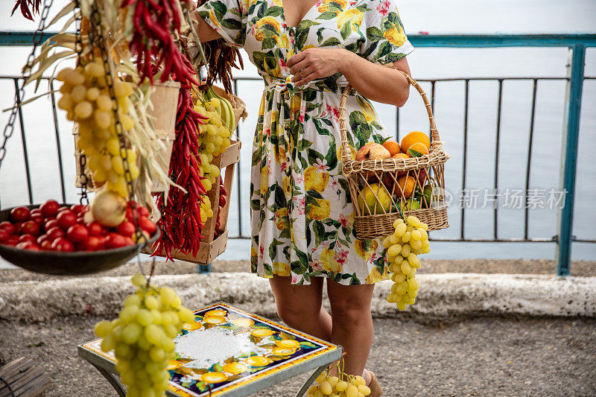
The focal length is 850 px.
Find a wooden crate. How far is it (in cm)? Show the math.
Pixel: (213, 196)
Edge pixels: (201, 263), (235, 141)
Span in pixels = sqrt((235 - 201)**2 + (263 - 141)**2) = 127 px
Real span ~ 34.1 cm
Depth = focal length * real span / span in pixels = 850 * 34.1 / 127 = 228.2 cm
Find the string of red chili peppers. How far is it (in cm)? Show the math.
Pixel: (185, 176)
Edge pixels: (170, 258), (188, 87)
Span in pixels = sqrt((188 - 170)**2 + (258 - 87)**2) = 172 px
Real span ~ 42.6 cm
Depth = focal length * real span / span in pixels = 850 * 42.6 / 172 = 210.5 cm
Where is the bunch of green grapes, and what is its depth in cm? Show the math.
Pixel: (98, 122)
Edge pixels: (80, 65), (124, 197)
Span in pixels = sqrt((124 - 80)**2 + (197 - 65)**2) = 139 px
Real span ~ 25.9 cm
Depth = focal length * real span / span in pixels = 850 * 25.9 / 139 = 158.4 cm
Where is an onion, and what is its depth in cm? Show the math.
Pixel: (108, 208)
Edge pixels: (98, 192), (118, 224)
Span in pixels = sqrt((118 - 98)**2 + (224 - 192)**2) = 38 px
Real span ~ 7.2 cm
Depth = focal length * real span / span in pixels = 850 * 7.2 / 38 = 161.1 cm
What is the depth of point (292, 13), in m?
2.36
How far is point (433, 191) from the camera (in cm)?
220.8
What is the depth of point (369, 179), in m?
2.17
